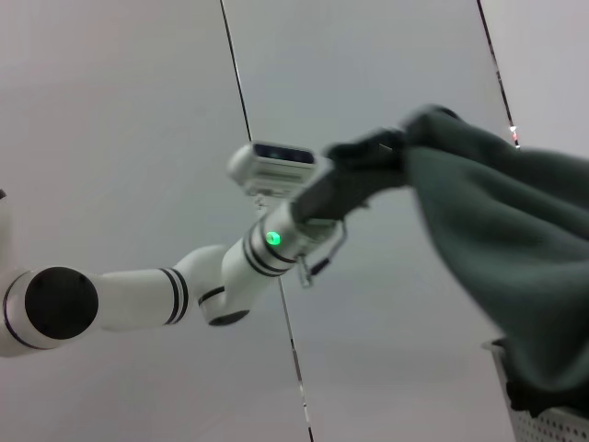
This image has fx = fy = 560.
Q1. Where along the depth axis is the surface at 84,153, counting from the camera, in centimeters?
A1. Around 75.9 cm

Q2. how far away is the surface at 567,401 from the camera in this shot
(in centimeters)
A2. Around 39.1 cm

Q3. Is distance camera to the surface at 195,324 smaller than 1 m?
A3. Yes

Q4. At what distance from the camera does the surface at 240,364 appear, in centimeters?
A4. Around 74.9 cm

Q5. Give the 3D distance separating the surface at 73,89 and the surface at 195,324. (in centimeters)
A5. Around 36.1 cm

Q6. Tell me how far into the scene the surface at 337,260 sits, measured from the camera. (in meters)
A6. Around 0.797 m

